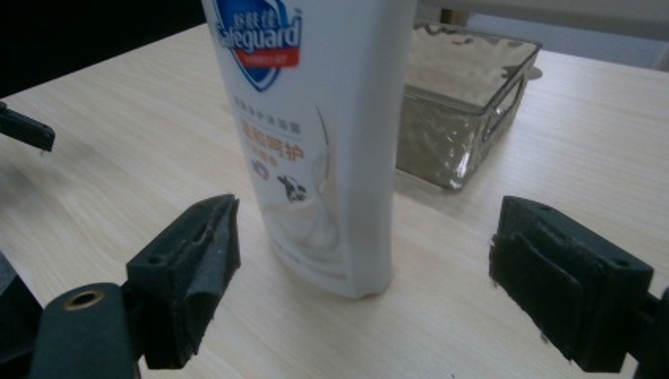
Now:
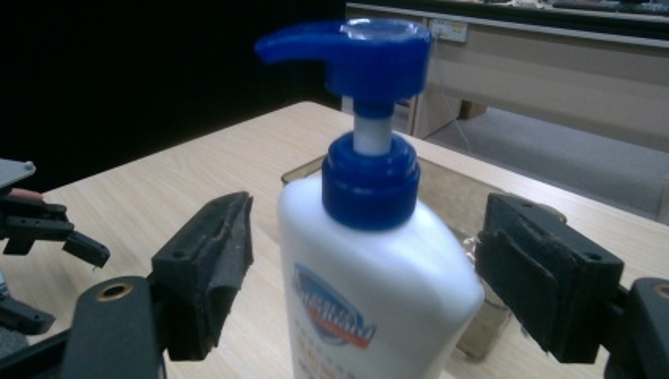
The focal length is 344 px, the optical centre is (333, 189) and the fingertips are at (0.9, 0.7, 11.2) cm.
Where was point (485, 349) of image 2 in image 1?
[460, 183]
